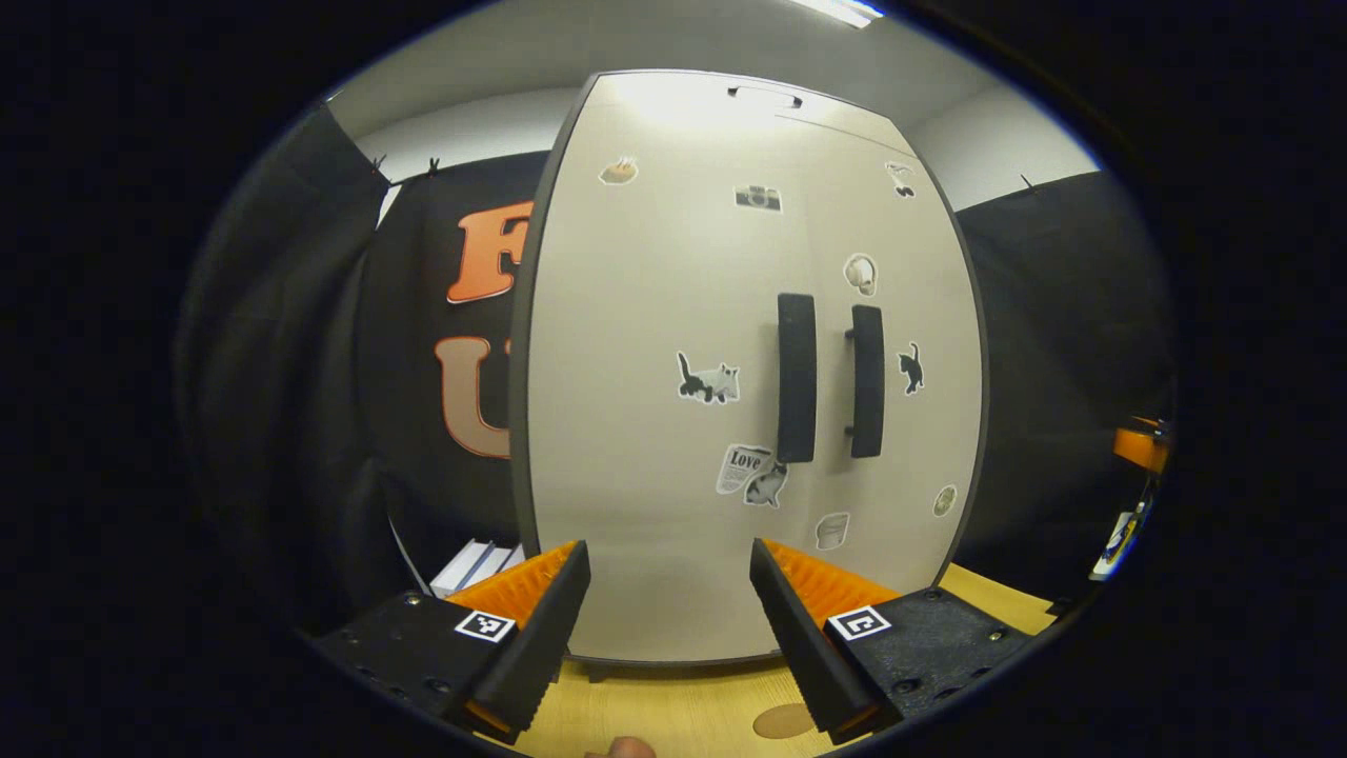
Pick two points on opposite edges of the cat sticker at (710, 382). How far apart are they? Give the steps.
Real size ≈ 4.5 cm
Edges: (681, 375), (738, 389)
Apparent size = √((738 − 681)² + (389 − 375)²) = 59 px
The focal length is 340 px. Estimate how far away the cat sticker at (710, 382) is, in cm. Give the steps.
Depth = focal length × real size / apparent size = 340 × 4.5 / 59 = 25.9 cm
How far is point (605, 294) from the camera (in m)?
0.243
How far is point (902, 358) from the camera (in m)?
0.270
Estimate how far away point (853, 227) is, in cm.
27.1
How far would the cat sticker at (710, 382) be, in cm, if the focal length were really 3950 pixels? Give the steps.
Depth = focal length × real size / apparent size = 3950 × 4.5 / 59 = 301.3 cm
